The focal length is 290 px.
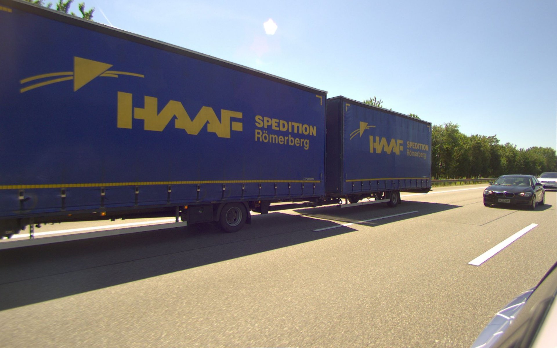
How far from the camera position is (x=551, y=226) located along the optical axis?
25.7 feet

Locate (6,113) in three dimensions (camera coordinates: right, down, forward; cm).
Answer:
(-413, -85, 444)

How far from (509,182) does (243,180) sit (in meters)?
14.5

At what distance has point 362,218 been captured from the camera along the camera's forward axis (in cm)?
901

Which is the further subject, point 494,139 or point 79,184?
point 494,139

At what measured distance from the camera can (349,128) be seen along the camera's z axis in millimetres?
9960

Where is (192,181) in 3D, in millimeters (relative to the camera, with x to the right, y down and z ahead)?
(-1752, 222, 6160)

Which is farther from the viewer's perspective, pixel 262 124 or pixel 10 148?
pixel 262 124

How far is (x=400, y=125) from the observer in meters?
12.4

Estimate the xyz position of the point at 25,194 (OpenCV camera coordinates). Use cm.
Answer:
(-392, 36, 452)

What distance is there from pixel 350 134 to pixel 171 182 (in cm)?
645

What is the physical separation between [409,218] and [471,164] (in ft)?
175

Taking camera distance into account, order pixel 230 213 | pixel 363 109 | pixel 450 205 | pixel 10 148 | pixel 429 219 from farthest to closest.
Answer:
pixel 450 205
pixel 363 109
pixel 429 219
pixel 230 213
pixel 10 148

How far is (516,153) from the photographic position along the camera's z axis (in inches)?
2970

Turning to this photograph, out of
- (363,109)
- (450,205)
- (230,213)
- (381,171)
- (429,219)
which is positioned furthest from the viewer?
(450,205)

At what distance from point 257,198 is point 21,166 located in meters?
4.62

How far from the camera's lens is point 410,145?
13.1 m

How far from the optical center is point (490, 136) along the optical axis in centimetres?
6648

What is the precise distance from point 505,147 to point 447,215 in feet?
246

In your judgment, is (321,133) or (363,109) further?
(363,109)

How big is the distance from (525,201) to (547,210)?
2.90ft

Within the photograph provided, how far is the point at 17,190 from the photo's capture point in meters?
4.50

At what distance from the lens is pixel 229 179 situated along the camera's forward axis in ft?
22.1
